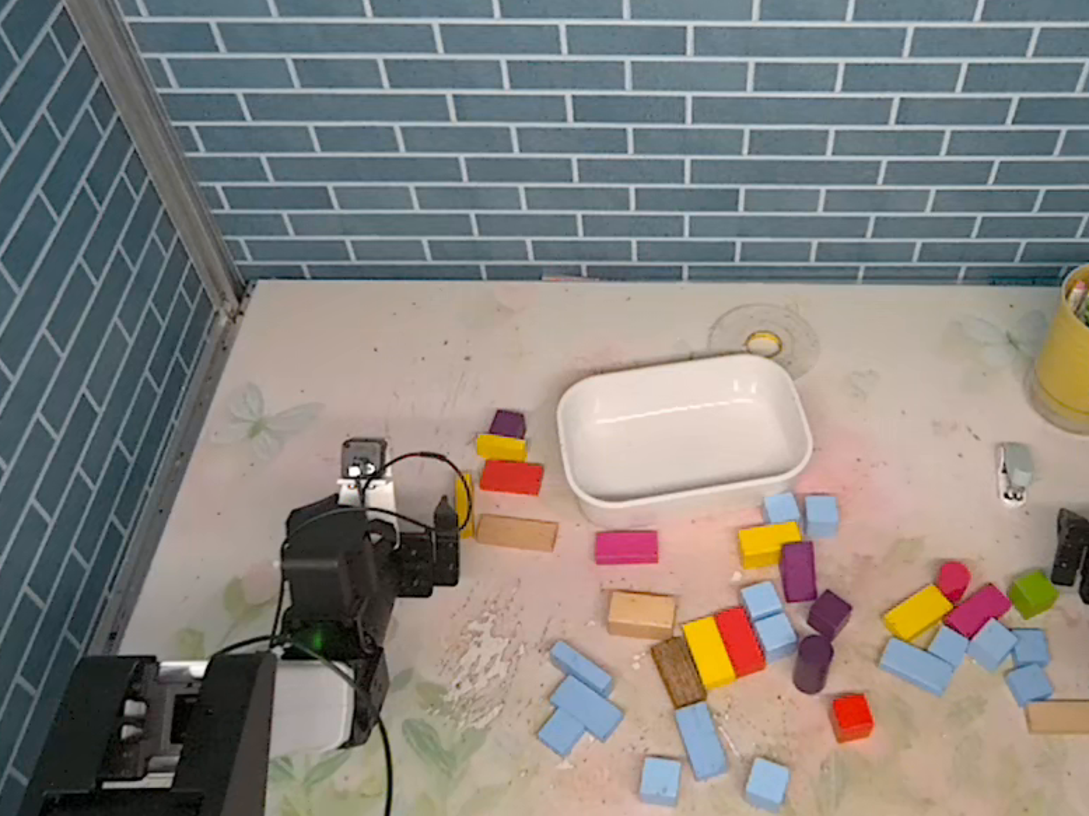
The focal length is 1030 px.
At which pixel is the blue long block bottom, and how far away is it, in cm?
(707, 752), 87.5 cm
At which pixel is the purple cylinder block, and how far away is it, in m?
(811, 669), 0.918 m
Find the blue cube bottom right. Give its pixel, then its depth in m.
(770, 784), 0.841 m
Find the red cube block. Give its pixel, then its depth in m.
(851, 715), 0.906 m
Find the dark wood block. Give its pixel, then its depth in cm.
(678, 669), 91.7 cm
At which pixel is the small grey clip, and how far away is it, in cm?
(1016, 470), 102.9 cm
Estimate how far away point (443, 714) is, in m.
0.905
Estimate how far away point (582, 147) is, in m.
1.121
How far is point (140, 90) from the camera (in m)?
1.035
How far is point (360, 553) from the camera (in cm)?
74.4
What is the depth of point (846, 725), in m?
0.890
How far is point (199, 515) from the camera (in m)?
1.038
